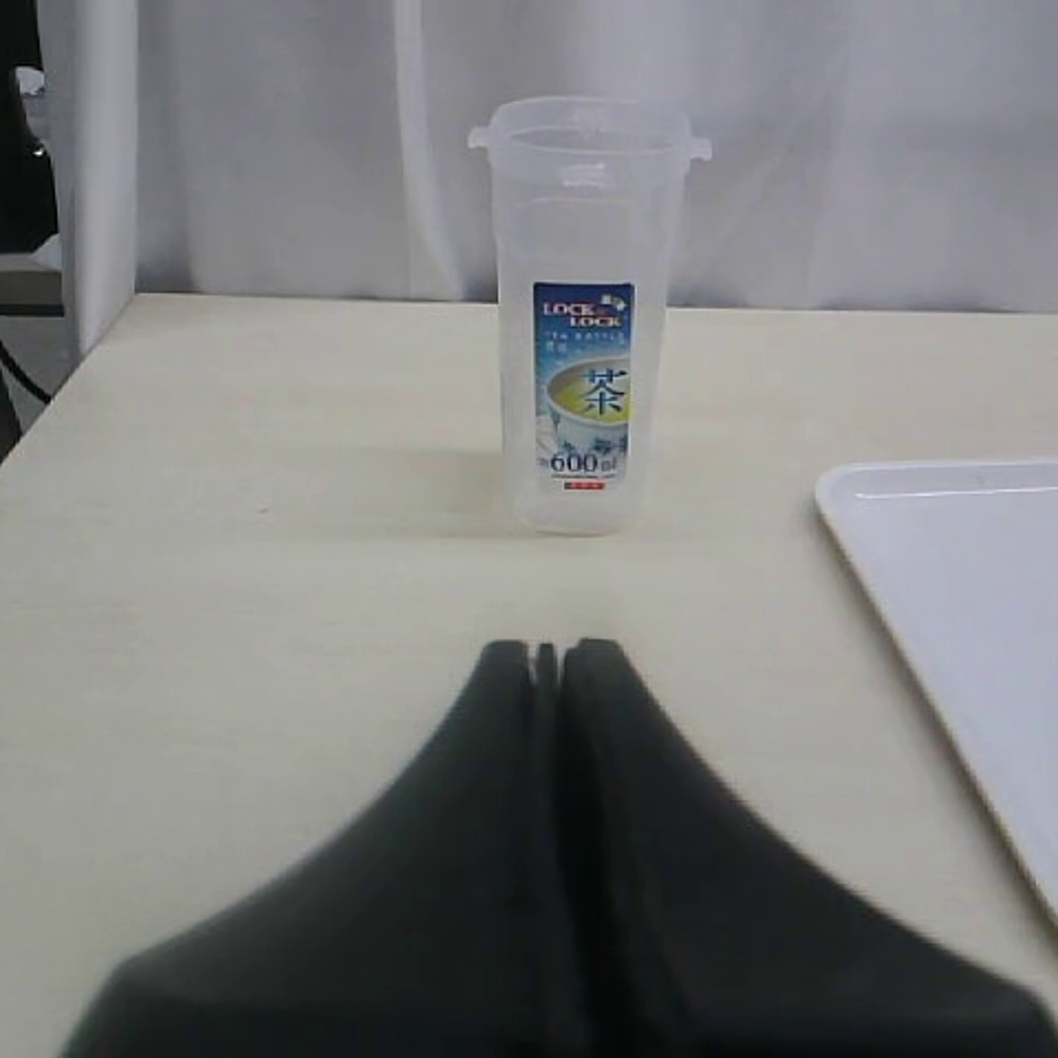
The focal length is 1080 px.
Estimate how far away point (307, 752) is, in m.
0.36
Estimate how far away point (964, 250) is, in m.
0.67
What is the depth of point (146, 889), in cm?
31.5
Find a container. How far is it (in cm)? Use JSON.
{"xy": [587, 170], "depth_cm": 38.0}
